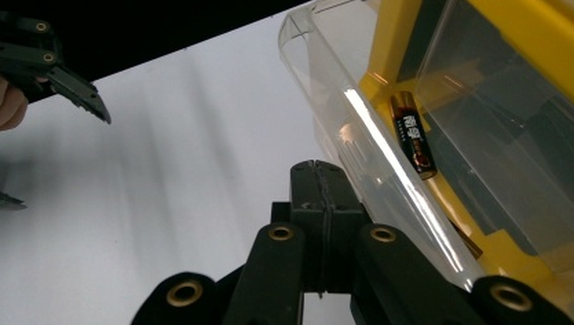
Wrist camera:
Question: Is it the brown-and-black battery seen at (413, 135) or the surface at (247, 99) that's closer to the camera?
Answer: brown-and-black battery seen at (413, 135)

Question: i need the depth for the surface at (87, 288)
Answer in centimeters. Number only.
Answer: 26.4

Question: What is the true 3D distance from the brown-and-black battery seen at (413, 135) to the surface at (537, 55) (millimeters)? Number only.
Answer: 94

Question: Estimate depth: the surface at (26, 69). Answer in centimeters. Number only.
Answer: 18.6

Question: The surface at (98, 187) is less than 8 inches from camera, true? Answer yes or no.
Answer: no

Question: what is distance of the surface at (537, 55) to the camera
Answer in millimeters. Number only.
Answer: 82

